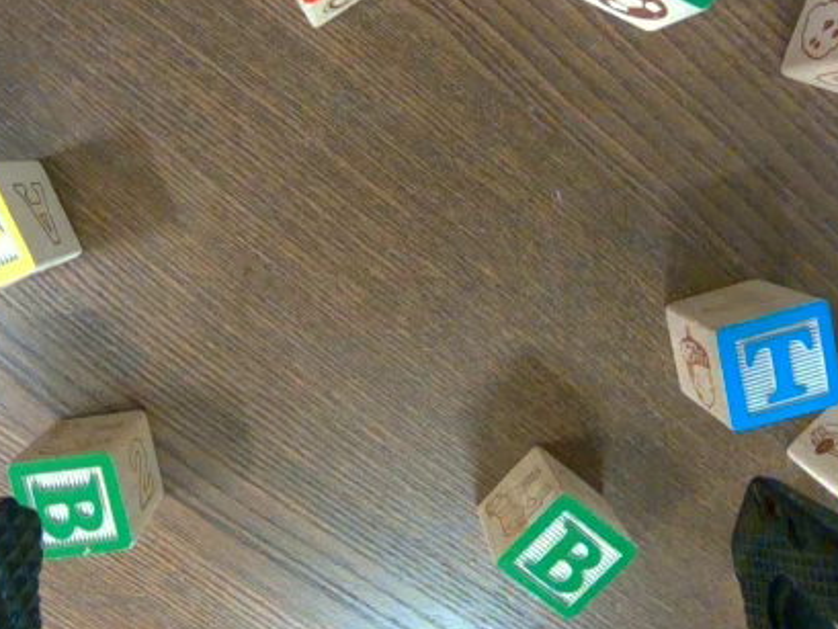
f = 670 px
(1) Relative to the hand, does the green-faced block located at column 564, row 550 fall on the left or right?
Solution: right
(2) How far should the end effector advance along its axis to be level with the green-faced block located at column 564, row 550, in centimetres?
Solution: 6.5 centimetres
